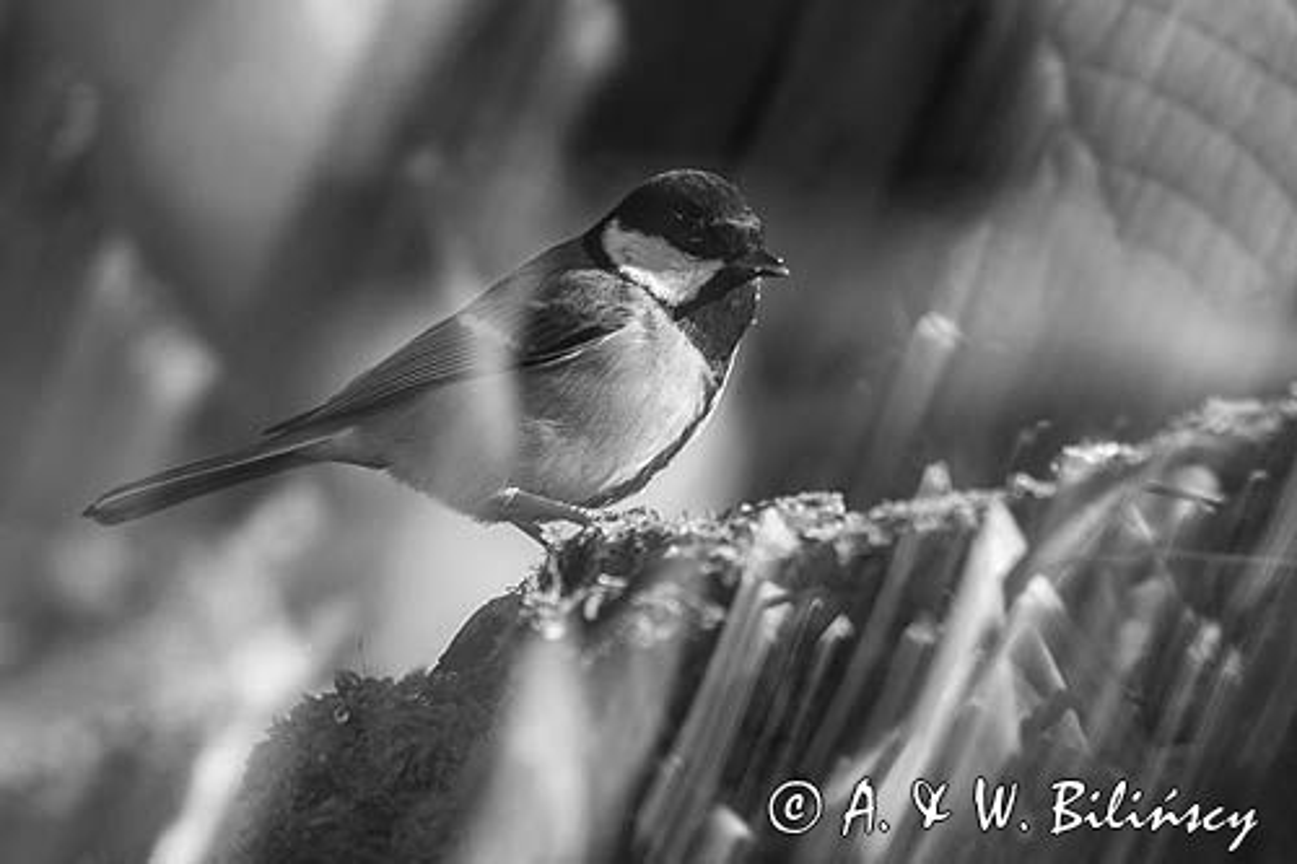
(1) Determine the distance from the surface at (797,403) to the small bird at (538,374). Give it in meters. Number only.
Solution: 0.123
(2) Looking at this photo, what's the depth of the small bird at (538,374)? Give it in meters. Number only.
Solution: 0.464
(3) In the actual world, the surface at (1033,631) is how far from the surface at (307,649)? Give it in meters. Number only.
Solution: 0.095
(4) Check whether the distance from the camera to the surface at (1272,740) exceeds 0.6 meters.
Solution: No
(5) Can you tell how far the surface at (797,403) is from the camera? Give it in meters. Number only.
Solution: 0.348
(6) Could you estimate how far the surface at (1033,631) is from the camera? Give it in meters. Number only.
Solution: 0.313
